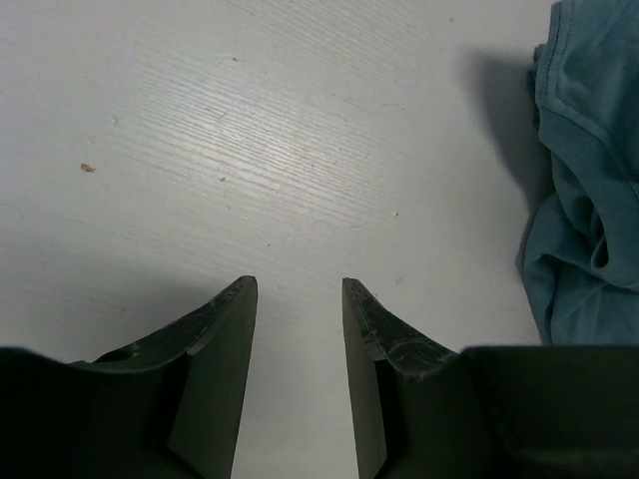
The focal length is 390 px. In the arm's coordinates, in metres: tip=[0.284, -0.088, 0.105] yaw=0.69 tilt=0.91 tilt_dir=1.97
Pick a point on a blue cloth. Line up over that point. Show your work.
Blue cloth: pixel (582, 246)
Where the gripper would land: (252, 266)
Gap right in the picture ≈ 0.226 m
Gap up in the picture ≈ 0.011 m
Picture right, in the arm's axes = (cos(yaw), sin(yaw)) = (cos(0.69), sin(0.69)) = (0.771, 0.637)
Picture up, in the arm's axes = (-sin(yaw), cos(yaw)) = (-0.637, 0.771)
Move = gap right · picture right + gap up · picture up = 0.226 · (0.771, 0.637) + 0.011 · (-0.637, 0.771) = (0.167, 0.152) m
New position = tip + move = (0.284, -0.088) + (0.167, 0.152) = (0.451, 0.064) m
Distance to move = √(0.167² + 0.152²) = 0.226 m
Already lined up (within 0.02 m)? 0.226 ≥ 0.02, so no
